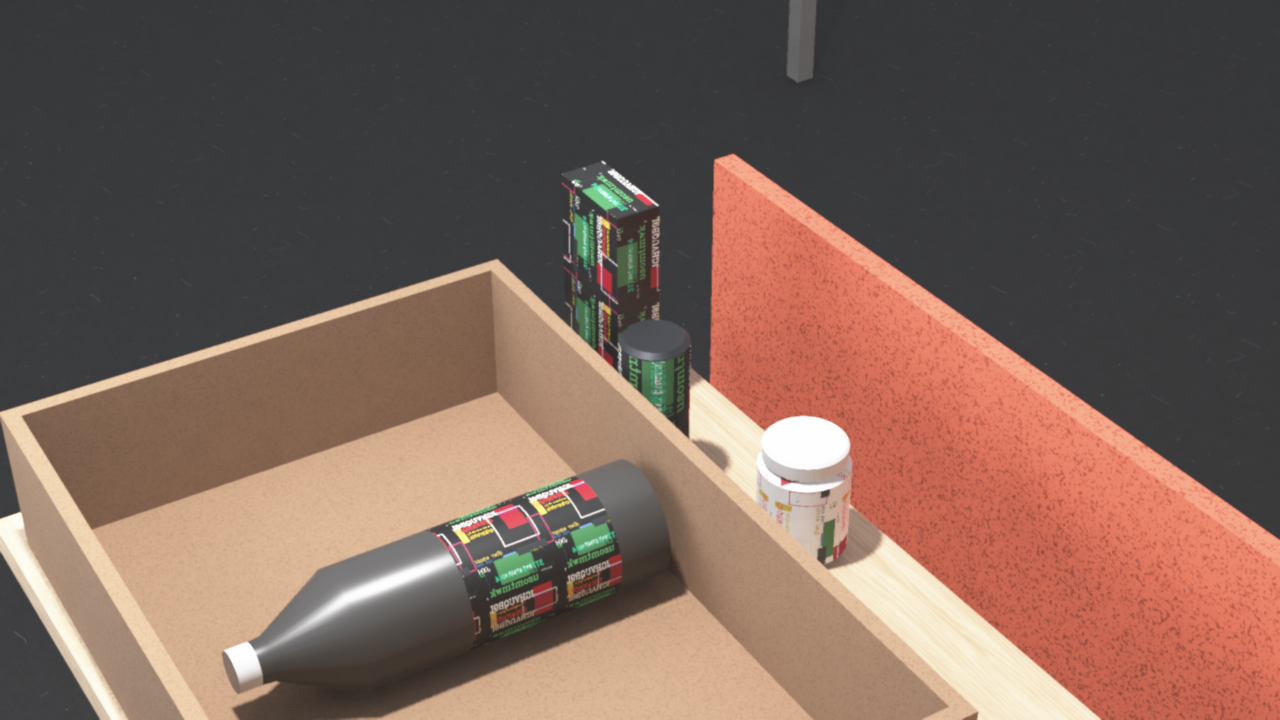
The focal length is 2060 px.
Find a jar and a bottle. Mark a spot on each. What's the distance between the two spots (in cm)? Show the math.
Jar: at (807, 483), depth: about 145.7 cm
Bottle: at (462, 584), depth: about 137.2 cm
Difference across the image: about 24.5 cm
Depth difference = 145.7 - 137.2 = 8.5 cm
Straight-line distance = sqrt(difference across the image^2 + depth difference^2) = sqrt(24.5^2 + 8.5^2) = 25.9 cm
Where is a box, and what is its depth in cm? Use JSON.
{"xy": [608, 256], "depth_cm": 157.9}
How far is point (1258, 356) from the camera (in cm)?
290.9
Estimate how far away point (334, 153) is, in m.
3.417
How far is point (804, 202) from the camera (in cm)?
327.6
